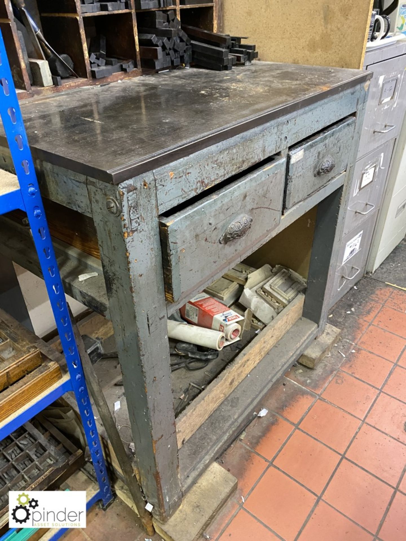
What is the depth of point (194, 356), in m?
1.627
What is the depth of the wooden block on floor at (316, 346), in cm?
185.1
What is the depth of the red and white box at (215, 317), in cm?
166.0
